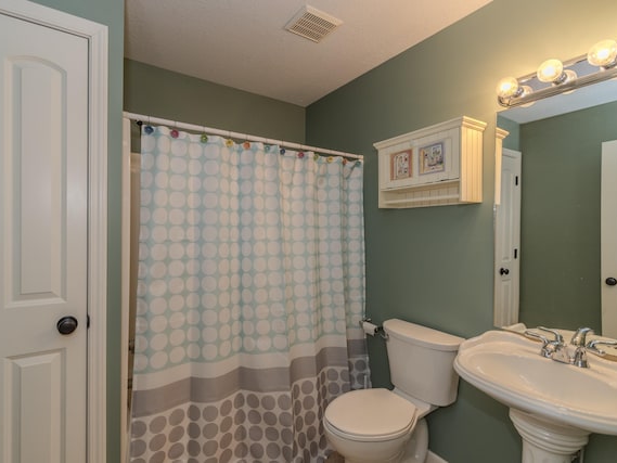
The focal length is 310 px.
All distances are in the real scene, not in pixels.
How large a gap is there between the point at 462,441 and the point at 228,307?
144 cm

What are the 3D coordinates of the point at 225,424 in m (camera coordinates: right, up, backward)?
(-0.45, -1.05, -1.65)

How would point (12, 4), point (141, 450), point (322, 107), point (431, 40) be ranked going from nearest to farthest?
point (12, 4)
point (141, 450)
point (431, 40)
point (322, 107)

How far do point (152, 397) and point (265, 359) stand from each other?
0.58m

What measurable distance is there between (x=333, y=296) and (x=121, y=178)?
1.41m

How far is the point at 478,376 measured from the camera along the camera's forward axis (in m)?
1.11

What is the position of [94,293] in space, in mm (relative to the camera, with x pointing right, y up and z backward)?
(-873, -252, -1230)

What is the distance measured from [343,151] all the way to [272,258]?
110cm

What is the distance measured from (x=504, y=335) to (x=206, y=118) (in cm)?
233

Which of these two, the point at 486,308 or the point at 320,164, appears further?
the point at 320,164

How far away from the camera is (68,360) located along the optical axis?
3.89 ft

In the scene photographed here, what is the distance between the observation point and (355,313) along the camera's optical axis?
217cm

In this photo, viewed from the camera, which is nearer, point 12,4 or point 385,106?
point 12,4

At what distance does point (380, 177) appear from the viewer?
1.95 m

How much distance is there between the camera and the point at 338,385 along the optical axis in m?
2.05

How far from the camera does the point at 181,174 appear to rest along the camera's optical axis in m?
1.52

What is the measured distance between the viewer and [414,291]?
6.13ft

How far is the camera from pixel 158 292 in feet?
4.77

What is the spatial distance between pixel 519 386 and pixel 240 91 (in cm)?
255

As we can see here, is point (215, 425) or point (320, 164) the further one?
point (320, 164)

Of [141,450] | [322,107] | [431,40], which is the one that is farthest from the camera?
[322,107]

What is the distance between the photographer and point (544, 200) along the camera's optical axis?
138cm

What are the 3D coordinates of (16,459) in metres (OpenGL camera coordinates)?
(-1.08, -0.84, -1.11)
